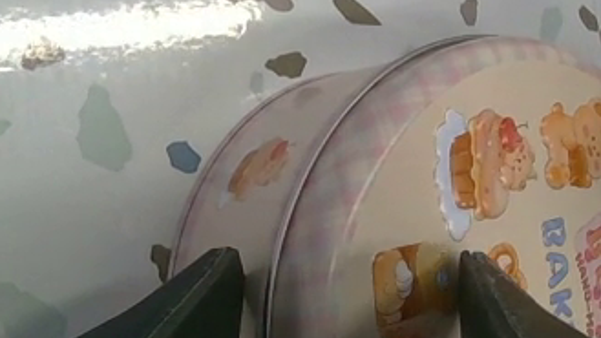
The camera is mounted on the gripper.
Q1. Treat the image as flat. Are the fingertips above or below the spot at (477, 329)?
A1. Above.

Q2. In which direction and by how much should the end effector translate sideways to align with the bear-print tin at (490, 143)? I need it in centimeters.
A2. Right: 3.1cm.

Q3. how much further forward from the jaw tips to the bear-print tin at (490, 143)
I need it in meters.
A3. 0.025m.

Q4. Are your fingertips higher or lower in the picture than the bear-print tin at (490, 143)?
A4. Lower.

